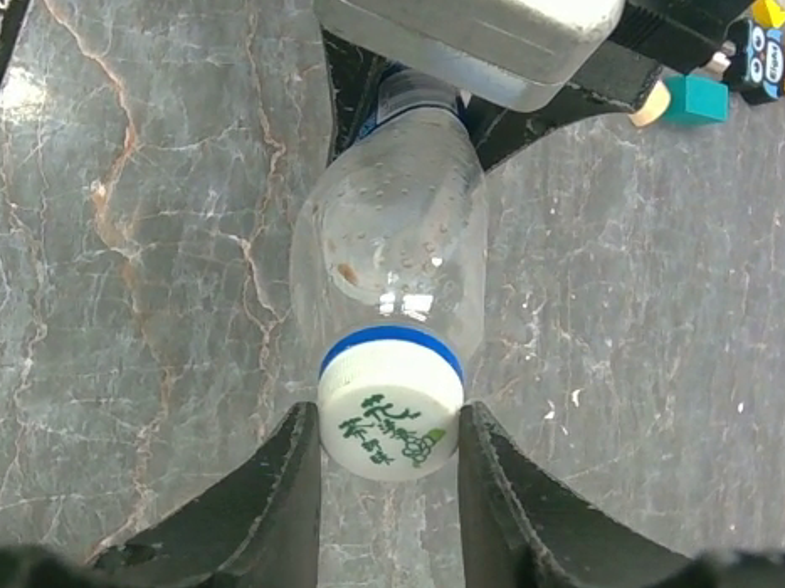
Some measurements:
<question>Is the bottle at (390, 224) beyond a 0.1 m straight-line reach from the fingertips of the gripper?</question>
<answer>nope</answer>
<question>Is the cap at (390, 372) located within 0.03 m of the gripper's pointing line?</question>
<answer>yep</answer>
